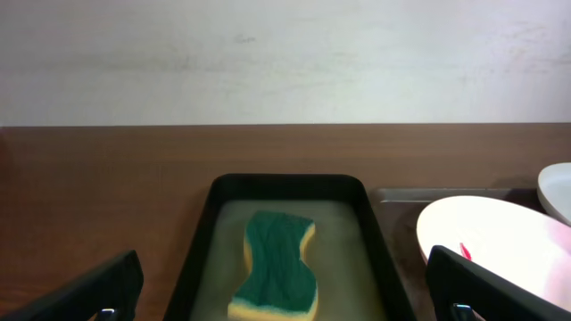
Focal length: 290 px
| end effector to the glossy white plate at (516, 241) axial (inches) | 7.4 |
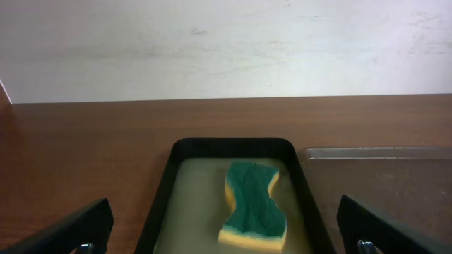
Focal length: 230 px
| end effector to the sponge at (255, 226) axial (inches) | 3.9 |
